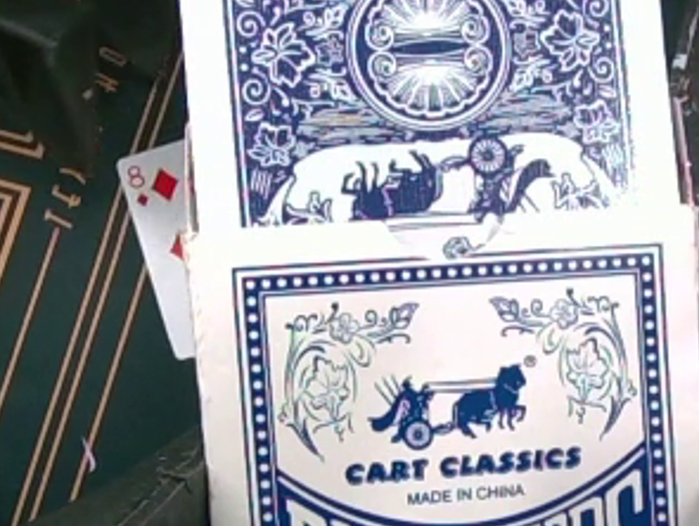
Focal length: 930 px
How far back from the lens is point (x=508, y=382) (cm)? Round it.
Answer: 12cm
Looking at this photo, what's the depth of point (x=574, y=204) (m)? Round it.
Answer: 0.12m
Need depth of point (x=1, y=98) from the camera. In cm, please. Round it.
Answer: 34cm
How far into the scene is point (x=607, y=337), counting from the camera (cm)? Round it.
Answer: 12cm
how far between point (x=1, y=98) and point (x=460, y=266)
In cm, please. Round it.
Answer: 27cm
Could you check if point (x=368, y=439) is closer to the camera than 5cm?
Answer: no
